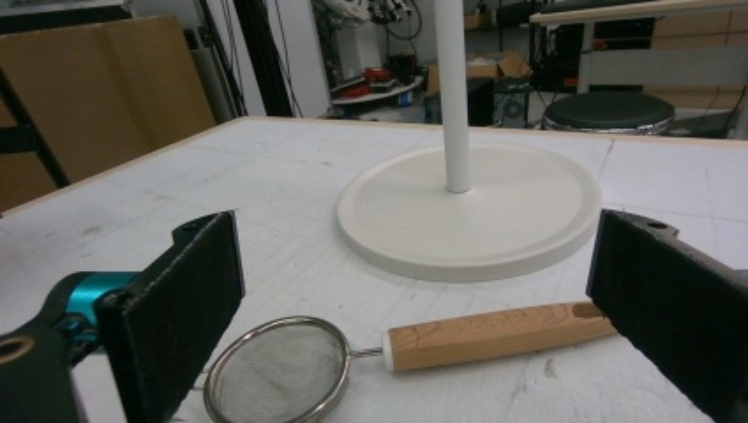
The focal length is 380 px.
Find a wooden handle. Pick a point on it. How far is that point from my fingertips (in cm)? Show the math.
Where the fingertips would meet: pixel (403, 233), depth ≈ 11.2 cm
Wooden handle: pixel (491, 335), depth ≈ 17.8 cm
Forward = object depth - fingertip depth = 17.8 - 11.2 = 6.6 cm
Right of the fingertips ≈ 4.6 cm
Down from the fingertips ≈ 5.2 cm
Straight-line distance = √(forward² + right² + down²) = √(6.6² + 4.6² + 5.2²) = 9.6 cm
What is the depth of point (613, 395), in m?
0.161
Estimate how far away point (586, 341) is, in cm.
18.6
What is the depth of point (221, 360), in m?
0.206
